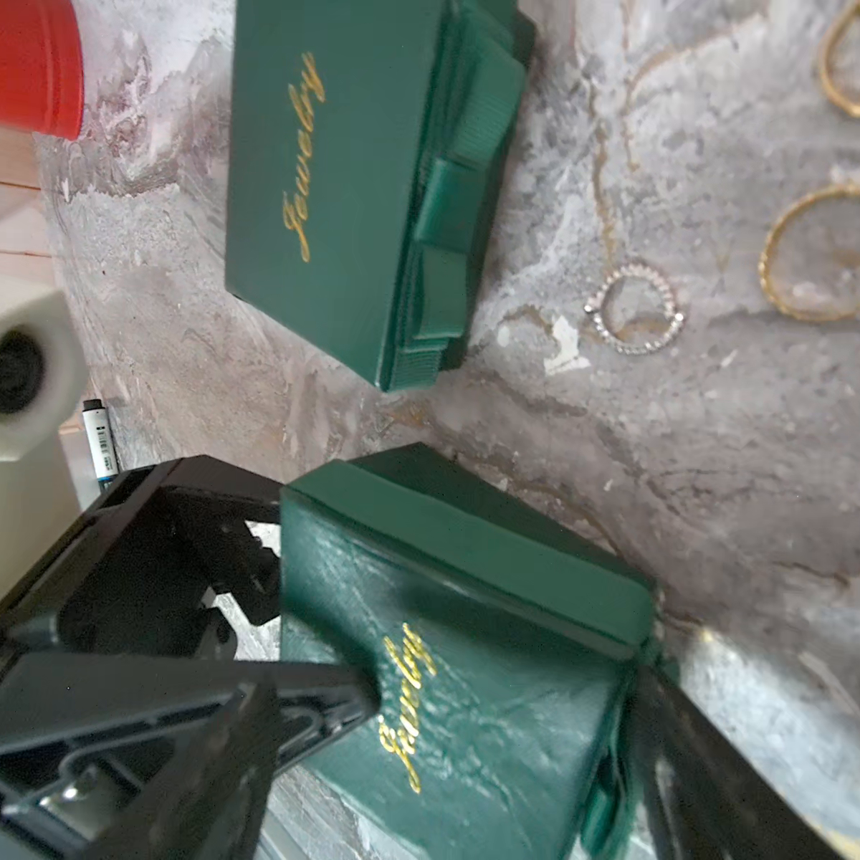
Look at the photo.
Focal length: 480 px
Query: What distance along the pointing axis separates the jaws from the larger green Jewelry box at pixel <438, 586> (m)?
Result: 0.015 m
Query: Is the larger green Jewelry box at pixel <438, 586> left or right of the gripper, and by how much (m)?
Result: Left by 0.006 m
